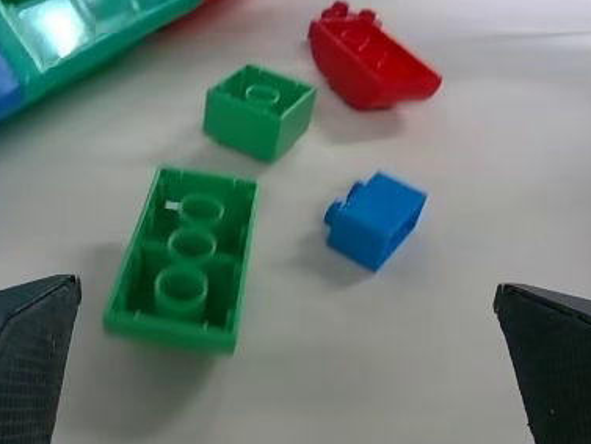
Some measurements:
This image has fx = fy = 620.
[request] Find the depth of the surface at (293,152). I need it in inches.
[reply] 9.8
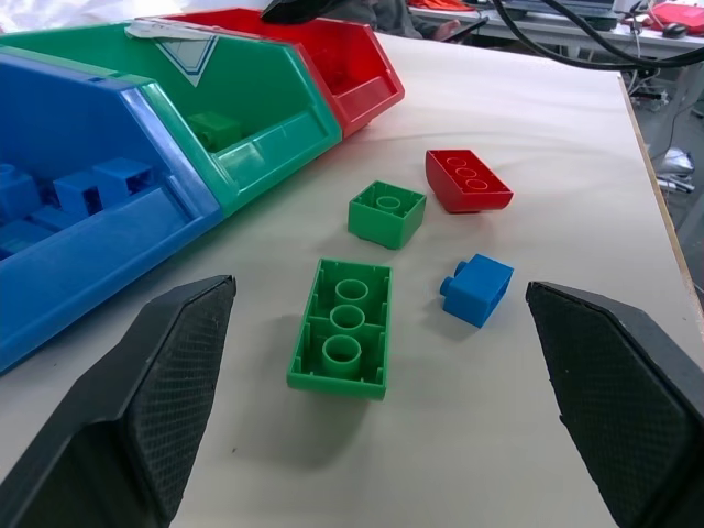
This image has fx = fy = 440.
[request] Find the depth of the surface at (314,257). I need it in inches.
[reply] 8.8
